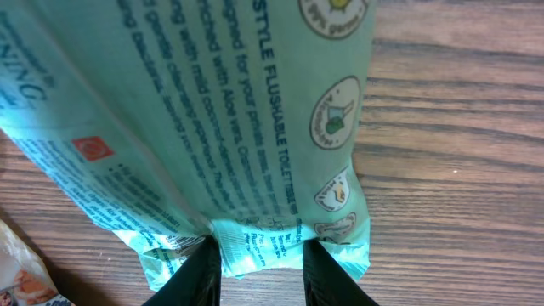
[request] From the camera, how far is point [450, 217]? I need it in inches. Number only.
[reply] 4
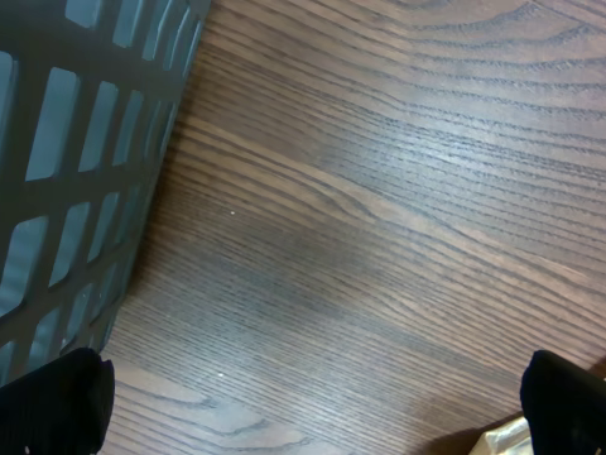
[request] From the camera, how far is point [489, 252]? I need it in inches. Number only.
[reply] 9
